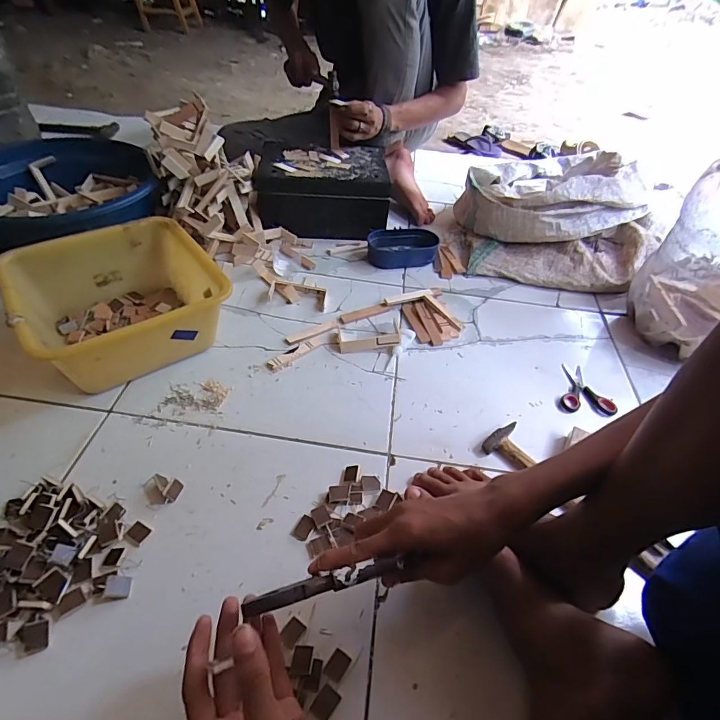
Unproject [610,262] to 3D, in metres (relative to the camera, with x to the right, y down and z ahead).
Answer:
(0.534, -0.208, 0.928)

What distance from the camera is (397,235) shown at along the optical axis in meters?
0.933

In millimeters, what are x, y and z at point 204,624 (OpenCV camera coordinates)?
(-120, 205, 337)

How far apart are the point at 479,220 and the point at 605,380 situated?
44.5cm

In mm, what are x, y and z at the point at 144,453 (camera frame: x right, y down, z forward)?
(-281, 122, 568)

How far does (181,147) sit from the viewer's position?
0.777 metres

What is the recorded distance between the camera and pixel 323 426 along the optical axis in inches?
24.63

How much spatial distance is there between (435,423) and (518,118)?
1.779 m

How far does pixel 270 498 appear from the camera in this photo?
1.779 feet

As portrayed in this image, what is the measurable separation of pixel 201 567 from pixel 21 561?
0.176 m

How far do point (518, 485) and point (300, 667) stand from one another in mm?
269

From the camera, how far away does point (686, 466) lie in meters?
0.288

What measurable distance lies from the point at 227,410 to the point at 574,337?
62.9 centimetres

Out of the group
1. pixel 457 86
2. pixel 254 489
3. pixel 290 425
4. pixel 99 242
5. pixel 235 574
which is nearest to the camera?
pixel 235 574

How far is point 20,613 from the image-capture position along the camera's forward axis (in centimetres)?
42.7

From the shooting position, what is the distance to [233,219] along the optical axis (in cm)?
91.0

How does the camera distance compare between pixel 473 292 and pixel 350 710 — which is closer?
pixel 350 710

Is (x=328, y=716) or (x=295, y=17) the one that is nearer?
(x=328, y=716)

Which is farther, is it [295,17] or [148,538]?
[295,17]

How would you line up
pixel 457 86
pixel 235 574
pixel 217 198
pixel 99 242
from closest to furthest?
1. pixel 235 574
2. pixel 99 242
3. pixel 217 198
4. pixel 457 86

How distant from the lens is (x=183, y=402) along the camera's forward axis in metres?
0.629

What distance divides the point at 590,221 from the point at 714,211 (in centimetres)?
26.8

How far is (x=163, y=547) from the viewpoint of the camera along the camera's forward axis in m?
0.488
